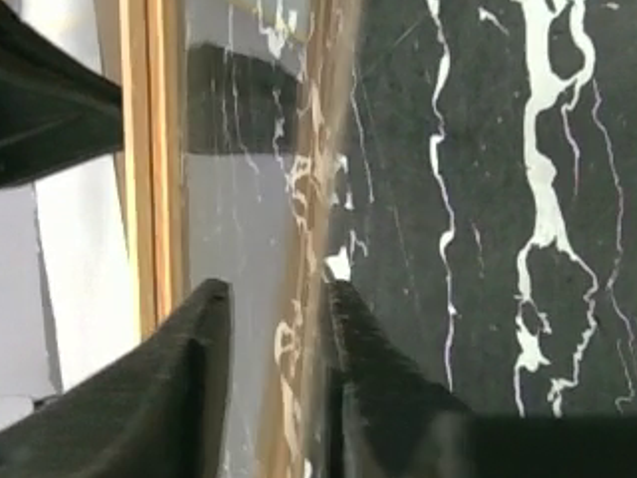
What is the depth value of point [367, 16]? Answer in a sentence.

The z-distance from the camera to point [367, 16] is 9.2 in.

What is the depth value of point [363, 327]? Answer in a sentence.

The z-distance from the camera to point [363, 327] is 4.6 in.

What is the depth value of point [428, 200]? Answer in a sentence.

The z-distance from the camera to point [428, 200] is 8.6 in.

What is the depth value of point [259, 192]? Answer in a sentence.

The z-distance from the camera to point [259, 192] is 12.4 in.

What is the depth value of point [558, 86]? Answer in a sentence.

The z-distance from the camera to point [558, 86] is 6.8 in.

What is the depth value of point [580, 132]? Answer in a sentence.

The z-distance from the camera to point [580, 132] is 6.6 in.

